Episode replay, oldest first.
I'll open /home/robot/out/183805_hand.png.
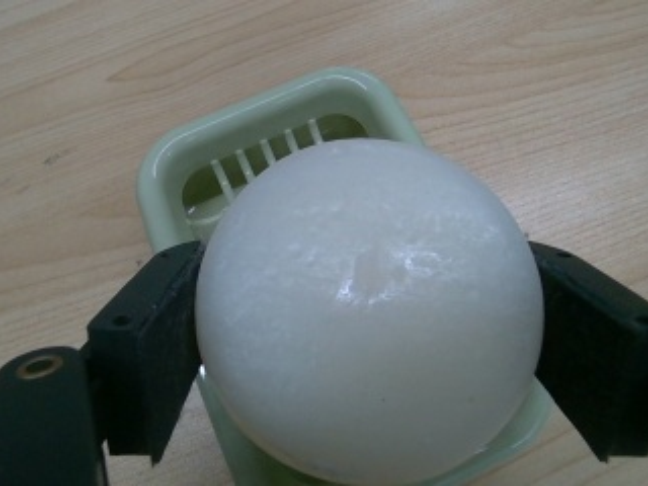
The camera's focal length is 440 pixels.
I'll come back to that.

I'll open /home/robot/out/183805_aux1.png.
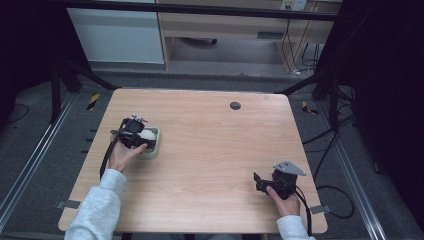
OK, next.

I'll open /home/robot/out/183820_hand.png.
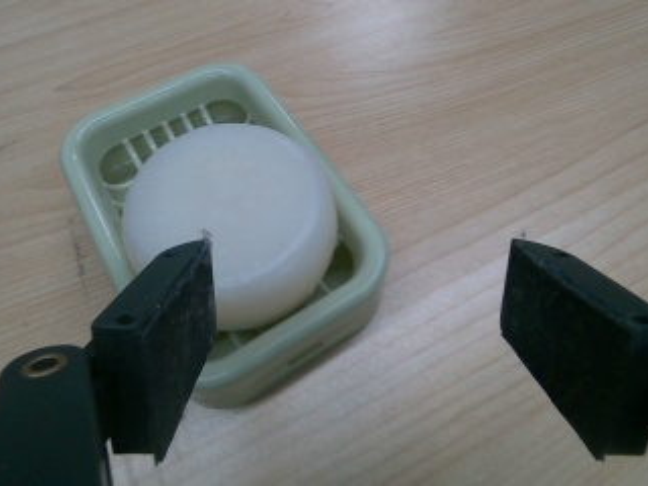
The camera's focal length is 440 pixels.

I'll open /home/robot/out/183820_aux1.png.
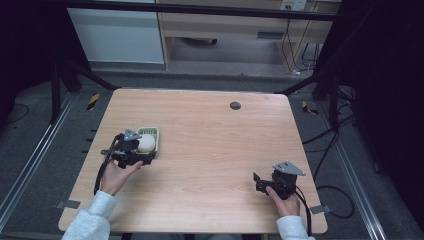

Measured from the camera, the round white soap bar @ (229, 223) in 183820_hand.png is 0.130 metres away.
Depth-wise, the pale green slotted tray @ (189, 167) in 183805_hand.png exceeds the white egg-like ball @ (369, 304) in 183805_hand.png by 0.069 metres.
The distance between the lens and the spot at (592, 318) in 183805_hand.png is 0.072 metres.
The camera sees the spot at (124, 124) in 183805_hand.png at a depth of 0.169 metres.
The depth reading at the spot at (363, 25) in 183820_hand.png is 0.243 metres.
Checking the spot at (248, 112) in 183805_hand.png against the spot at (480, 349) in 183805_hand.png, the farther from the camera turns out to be the spot at (248, 112) in 183805_hand.png.
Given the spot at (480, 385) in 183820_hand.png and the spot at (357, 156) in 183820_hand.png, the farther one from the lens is the spot at (357, 156) in 183820_hand.png.
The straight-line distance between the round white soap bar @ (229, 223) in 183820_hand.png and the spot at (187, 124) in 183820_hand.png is 0.077 metres.
